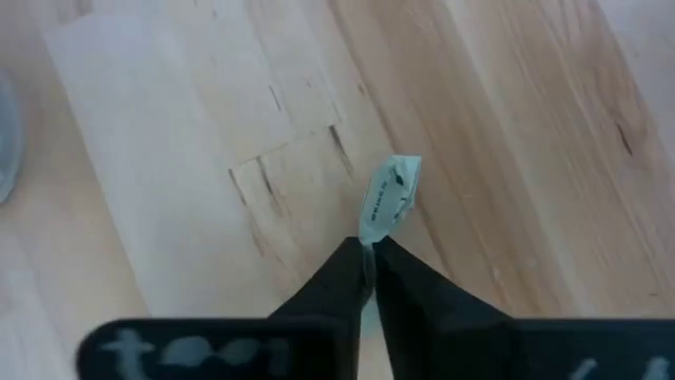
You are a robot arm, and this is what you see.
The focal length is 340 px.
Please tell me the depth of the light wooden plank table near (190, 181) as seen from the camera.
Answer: 10.2 centimetres
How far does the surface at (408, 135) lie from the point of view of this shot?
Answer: 9.8 centimetres
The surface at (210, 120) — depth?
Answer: 10.2 centimetres
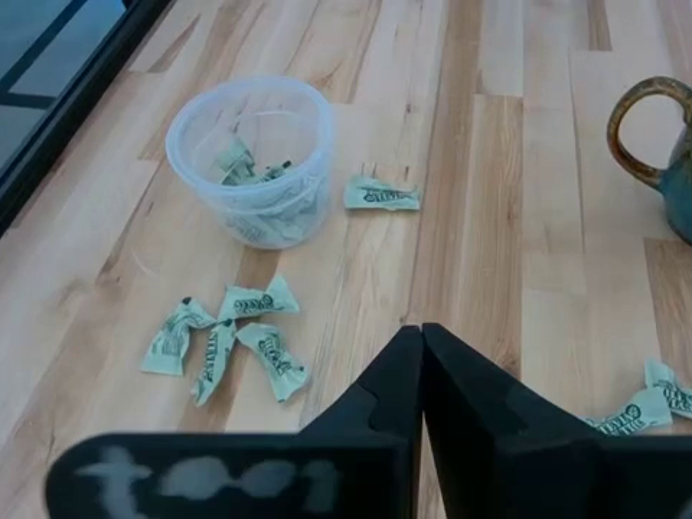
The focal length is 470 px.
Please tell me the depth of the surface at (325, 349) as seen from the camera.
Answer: 30.4 centimetres
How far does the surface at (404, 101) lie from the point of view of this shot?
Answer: 42.5 centimetres
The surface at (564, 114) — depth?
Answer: 39.7 centimetres
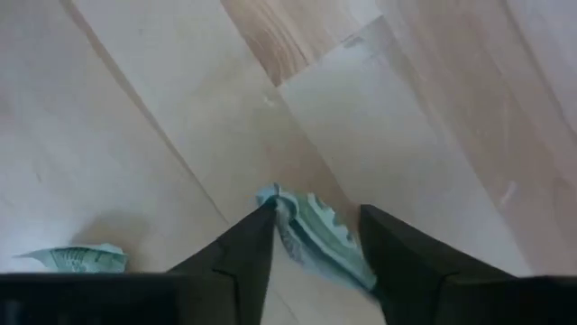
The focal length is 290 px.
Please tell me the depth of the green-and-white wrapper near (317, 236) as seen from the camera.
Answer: 9.8 centimetres
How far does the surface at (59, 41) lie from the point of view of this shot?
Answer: 10.4 centimetres
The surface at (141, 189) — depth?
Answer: 11.0 centimetres
